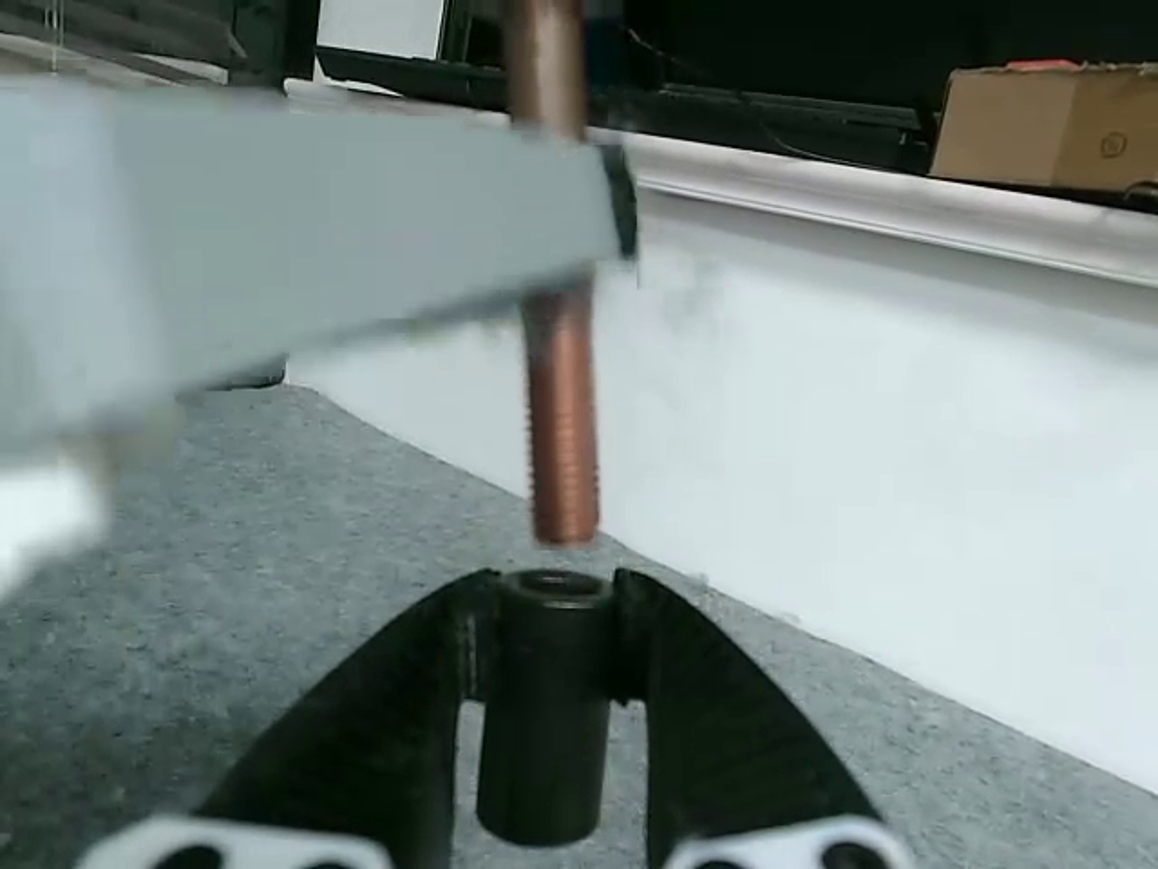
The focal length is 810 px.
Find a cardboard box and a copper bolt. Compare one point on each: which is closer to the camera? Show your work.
Cardboard box: at (1039, 125), depth: about 37.1 cm
Copper bolt: at (545, 31), depth: about 9.4 cm
Compare the depths: 9.4 < 37.1
Answer: copper bolt
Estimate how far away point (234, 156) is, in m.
0.06
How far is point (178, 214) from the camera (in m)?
0.06
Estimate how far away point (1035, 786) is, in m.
0.39
